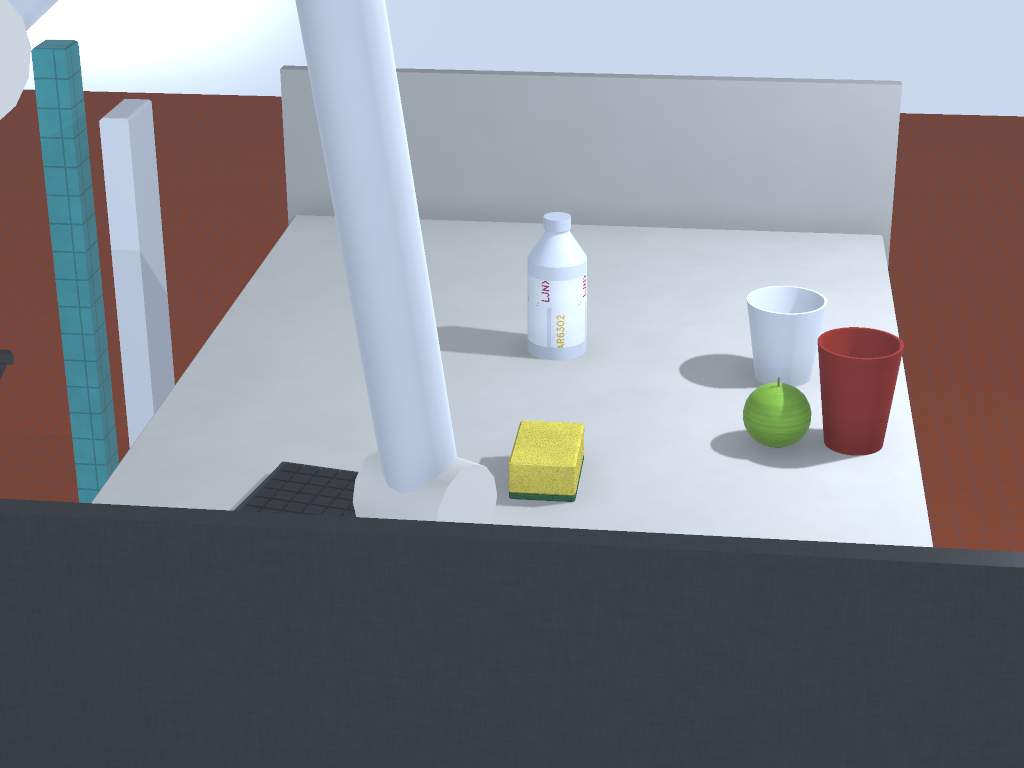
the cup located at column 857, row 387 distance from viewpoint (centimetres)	187
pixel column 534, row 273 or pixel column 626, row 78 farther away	pixel column 626, row 78
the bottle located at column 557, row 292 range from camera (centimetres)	210
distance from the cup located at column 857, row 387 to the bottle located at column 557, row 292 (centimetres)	38
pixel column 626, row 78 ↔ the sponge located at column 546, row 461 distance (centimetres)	82
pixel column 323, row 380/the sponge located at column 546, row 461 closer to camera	sponge located at column 546, row 461
